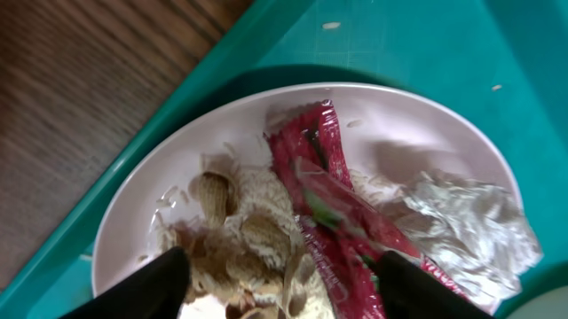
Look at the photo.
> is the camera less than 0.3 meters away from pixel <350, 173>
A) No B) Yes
B
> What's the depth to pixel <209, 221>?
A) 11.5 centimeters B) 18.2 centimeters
A
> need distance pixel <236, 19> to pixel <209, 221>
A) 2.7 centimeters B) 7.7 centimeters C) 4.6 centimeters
B
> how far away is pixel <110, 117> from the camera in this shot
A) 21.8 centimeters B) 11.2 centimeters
B
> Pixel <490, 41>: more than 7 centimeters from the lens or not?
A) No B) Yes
B
